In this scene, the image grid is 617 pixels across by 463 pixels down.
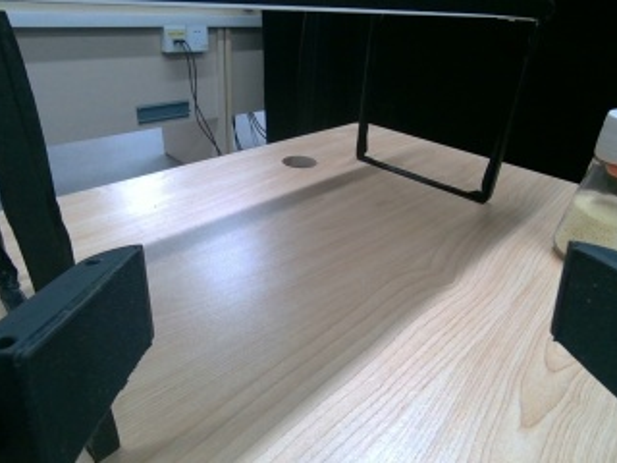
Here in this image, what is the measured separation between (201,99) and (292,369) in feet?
5.78

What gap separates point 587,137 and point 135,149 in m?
2.33

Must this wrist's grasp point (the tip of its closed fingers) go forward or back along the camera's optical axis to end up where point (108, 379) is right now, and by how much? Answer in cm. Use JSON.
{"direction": "back", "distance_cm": 3.7}

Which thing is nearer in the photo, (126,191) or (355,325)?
(355,325)

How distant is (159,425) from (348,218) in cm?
31.0

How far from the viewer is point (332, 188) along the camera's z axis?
0.57 meters

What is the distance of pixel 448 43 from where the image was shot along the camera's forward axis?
1.21 metres

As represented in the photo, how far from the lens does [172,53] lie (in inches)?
66.12

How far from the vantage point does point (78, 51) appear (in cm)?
142.7

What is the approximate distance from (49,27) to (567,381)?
5.422 feet

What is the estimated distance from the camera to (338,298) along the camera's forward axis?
0.36 metres

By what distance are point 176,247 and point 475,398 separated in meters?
0.30

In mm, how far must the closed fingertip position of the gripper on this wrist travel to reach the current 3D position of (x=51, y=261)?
110

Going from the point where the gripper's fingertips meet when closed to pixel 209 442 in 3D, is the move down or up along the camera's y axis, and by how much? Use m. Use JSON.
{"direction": "down", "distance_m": 0.114}

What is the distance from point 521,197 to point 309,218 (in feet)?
0.99

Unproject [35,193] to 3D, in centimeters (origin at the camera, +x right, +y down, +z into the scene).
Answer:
(-9.3, -1.3, 14.2)

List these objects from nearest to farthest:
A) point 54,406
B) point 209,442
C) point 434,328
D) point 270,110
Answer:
point 54,406
point 209,442
point 434,328
point 270,110

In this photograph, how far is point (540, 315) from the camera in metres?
0.35

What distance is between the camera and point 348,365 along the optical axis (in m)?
0.30

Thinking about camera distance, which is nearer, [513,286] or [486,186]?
[513,286]

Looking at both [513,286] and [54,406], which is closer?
[54,406]

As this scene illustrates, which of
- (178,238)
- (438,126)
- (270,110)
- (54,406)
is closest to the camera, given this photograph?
(54,406)

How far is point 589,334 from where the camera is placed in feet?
0.28

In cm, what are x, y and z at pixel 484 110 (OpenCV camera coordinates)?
(49.6, -33.9, 117.5)

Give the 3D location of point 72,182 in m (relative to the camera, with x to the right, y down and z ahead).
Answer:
(-1.189, -0.247, 2.093)

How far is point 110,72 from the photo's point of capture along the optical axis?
5.036 ft

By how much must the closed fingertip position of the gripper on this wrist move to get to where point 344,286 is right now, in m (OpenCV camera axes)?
(0.023, 0.042, 0.264)
